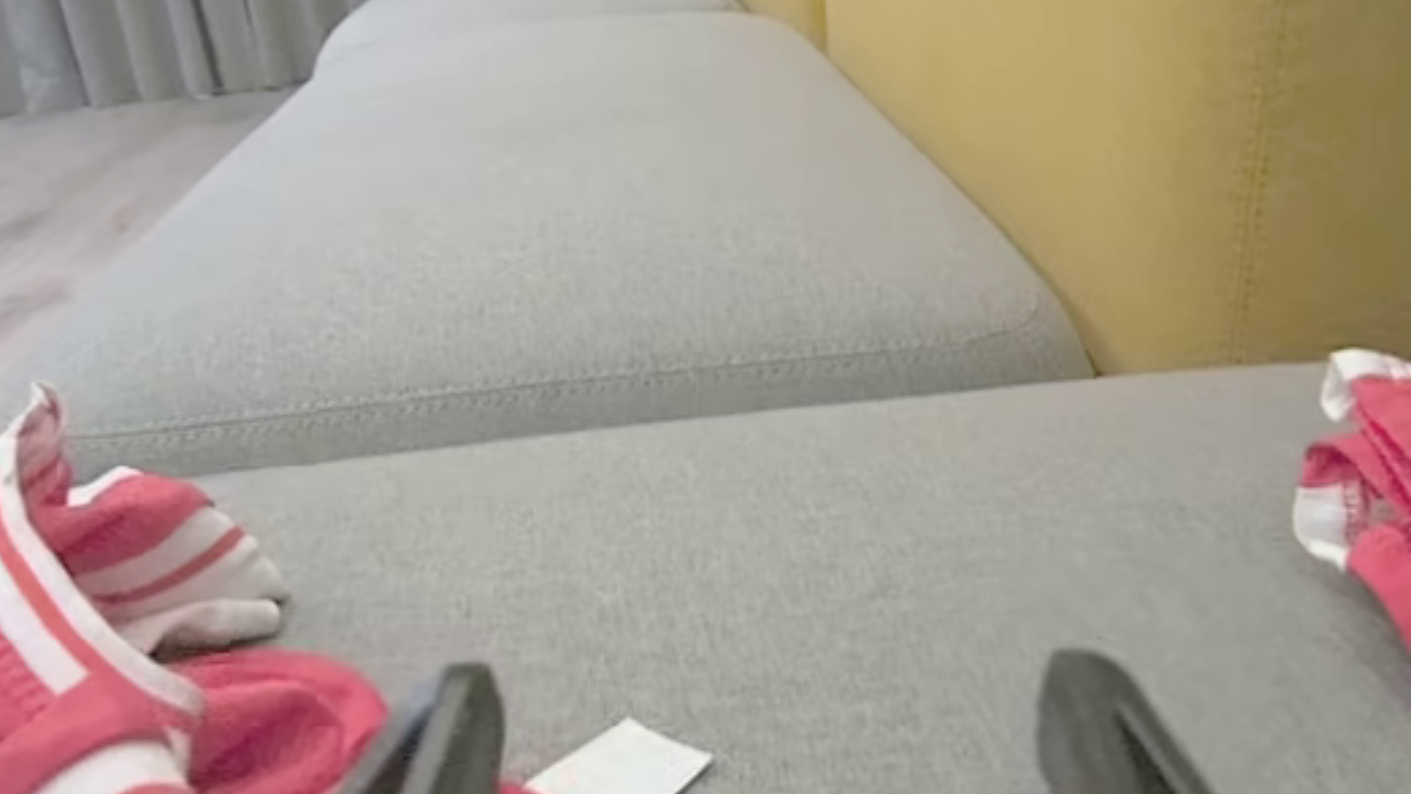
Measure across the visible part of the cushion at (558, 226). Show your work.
Actual span ≈ 49.9 cm
Opposite edges: (94, 278), (950, 183)
Span in the image = √((950 - 94)² + (278 - 183)²) = 861 px
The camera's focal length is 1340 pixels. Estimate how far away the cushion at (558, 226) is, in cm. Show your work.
Distance = focal length × actual span / span in the image = 1340 × 49.9 / 861 = 77.7 cm
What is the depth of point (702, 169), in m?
0.80
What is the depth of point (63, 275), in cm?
205.2
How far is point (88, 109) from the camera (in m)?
3.37
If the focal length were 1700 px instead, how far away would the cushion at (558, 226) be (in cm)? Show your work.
Distance = focal length × actual span / span in the image = 1700 × 49.9 / 861 = 98.5 cm
